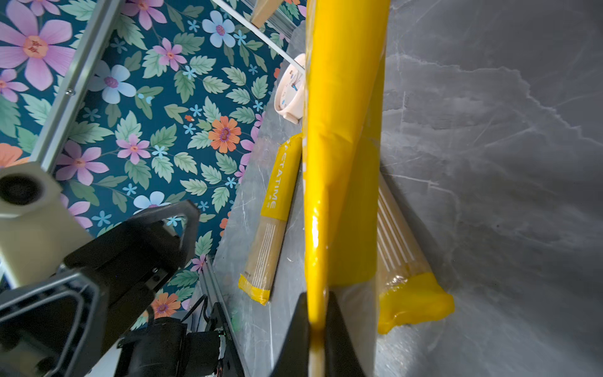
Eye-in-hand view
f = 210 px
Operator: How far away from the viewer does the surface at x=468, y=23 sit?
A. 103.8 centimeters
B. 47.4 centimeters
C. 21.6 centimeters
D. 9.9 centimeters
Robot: C
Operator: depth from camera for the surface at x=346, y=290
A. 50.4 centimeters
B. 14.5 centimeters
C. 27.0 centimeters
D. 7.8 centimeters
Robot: D
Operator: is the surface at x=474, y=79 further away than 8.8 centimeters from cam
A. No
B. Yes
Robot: B
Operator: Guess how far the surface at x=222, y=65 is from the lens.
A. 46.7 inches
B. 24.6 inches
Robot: B
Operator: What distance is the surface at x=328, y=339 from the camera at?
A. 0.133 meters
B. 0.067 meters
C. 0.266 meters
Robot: B
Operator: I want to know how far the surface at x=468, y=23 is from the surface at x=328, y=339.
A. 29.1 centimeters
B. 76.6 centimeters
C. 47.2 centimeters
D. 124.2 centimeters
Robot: A
